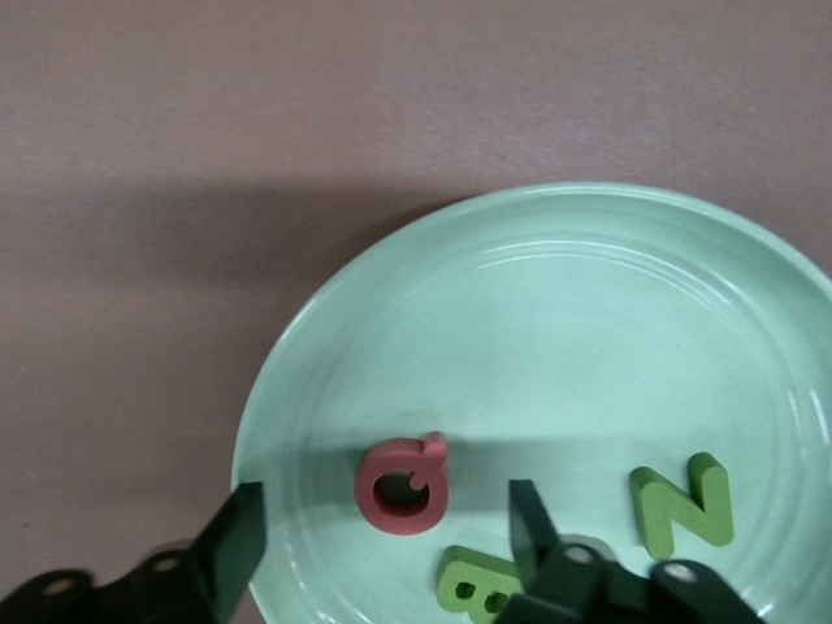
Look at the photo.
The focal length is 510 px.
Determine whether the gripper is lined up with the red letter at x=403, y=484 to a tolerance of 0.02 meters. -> yes
